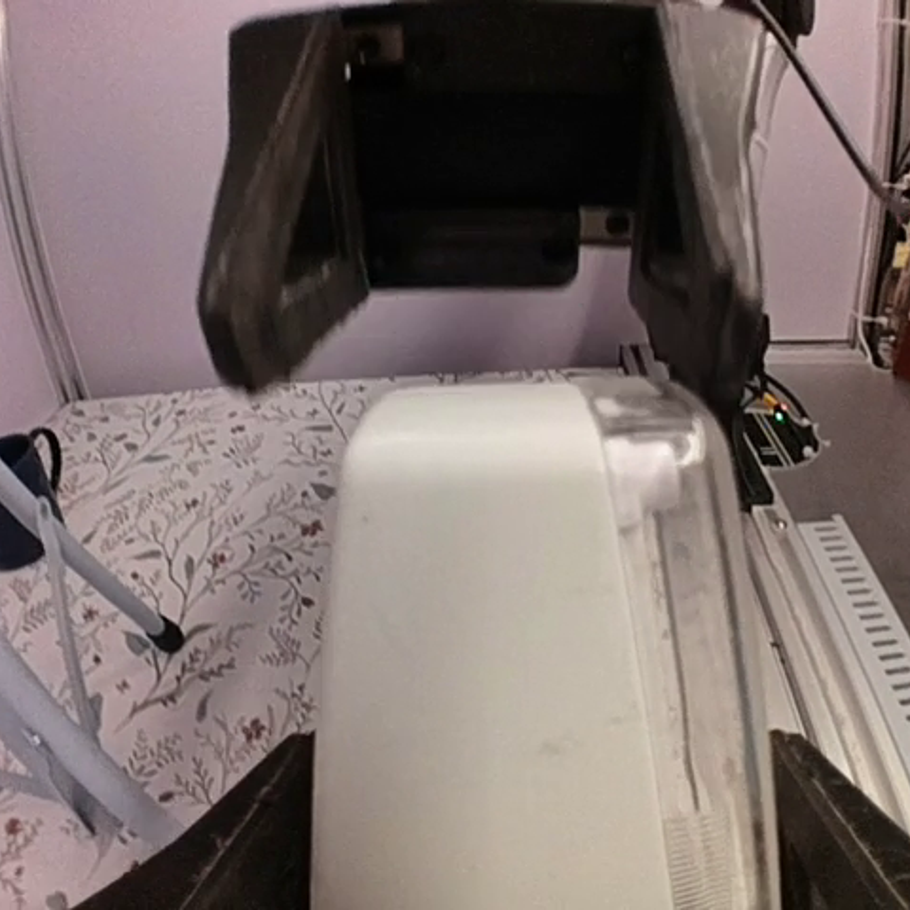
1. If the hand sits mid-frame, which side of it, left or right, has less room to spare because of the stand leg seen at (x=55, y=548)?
left
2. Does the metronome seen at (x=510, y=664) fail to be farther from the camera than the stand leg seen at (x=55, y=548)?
yes
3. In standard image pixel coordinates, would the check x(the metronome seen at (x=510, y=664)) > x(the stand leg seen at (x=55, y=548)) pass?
yes
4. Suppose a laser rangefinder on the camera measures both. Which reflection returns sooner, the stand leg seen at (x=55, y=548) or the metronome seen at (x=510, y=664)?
the metronome
